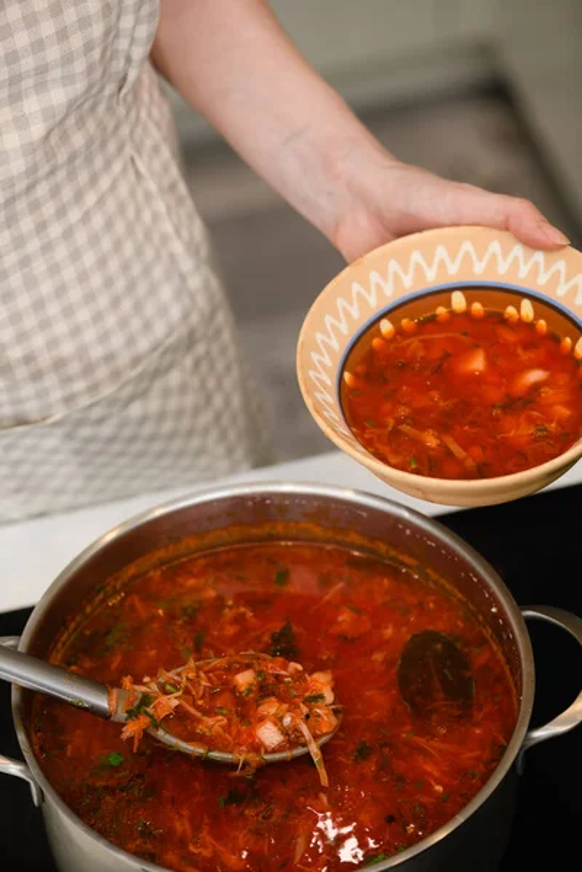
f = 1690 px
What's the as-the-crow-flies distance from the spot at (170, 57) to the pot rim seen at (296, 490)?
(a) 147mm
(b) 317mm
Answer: b
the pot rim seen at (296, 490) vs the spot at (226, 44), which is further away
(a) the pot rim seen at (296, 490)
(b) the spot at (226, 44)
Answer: b
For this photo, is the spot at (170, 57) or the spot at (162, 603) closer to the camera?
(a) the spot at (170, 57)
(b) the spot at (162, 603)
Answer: b
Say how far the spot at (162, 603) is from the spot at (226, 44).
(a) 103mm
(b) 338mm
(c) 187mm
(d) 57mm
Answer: b
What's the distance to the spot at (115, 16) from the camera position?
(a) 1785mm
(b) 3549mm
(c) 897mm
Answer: c
